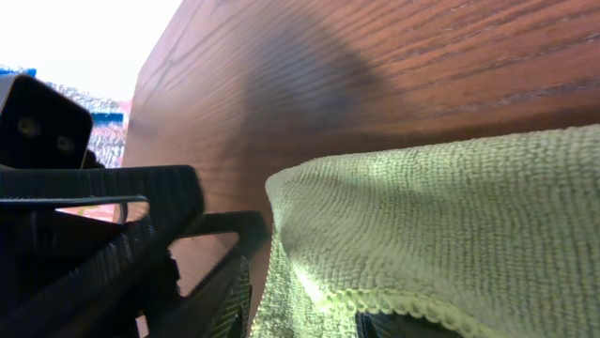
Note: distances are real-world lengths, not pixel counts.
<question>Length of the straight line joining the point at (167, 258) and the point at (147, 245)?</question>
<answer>9.2 centimeters</answer>
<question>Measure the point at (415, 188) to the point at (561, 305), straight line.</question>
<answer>4.2 centimeters</answer>
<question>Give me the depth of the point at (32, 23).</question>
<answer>63.9 centimeters</answer>
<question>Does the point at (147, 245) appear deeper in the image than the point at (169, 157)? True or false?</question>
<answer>false</answer>
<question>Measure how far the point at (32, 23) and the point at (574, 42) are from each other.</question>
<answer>89.6 centimeters</answer>
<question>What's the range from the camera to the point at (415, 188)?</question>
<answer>9.3 centimeters</answer>
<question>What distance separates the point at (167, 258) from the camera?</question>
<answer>16.0 centimeters</answer>
